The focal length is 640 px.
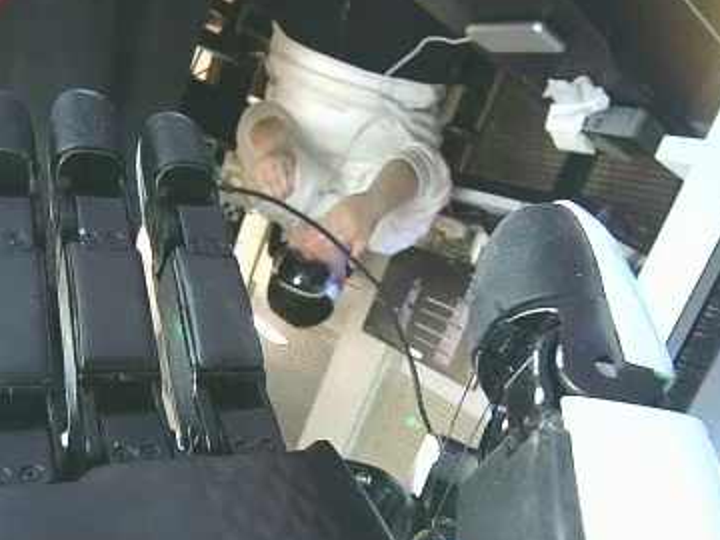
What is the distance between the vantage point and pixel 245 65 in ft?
5.09

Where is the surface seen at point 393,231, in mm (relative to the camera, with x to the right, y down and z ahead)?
(75, -89, 1587)

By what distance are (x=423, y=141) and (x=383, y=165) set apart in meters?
0.11

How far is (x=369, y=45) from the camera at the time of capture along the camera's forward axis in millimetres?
1463

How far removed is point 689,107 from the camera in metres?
1.21

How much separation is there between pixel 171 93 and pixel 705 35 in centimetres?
84.6

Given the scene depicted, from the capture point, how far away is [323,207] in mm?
1555

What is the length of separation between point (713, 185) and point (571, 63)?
0.62 m

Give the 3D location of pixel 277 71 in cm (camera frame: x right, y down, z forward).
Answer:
(-19.0, -44.5, 150.6)

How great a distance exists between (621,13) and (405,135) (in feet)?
1.96

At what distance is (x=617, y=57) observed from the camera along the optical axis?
1.02 metres

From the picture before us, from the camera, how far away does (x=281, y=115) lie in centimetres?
150.9

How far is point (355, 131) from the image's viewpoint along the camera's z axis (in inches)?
59.59

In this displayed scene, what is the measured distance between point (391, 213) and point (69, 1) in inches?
36.59

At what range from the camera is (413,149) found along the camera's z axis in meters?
1.53

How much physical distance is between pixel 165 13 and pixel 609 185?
1184mm

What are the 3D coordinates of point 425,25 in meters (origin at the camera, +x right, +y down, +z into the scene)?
(0.123, -0.483, 1.386)

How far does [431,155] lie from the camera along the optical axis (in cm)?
154.8
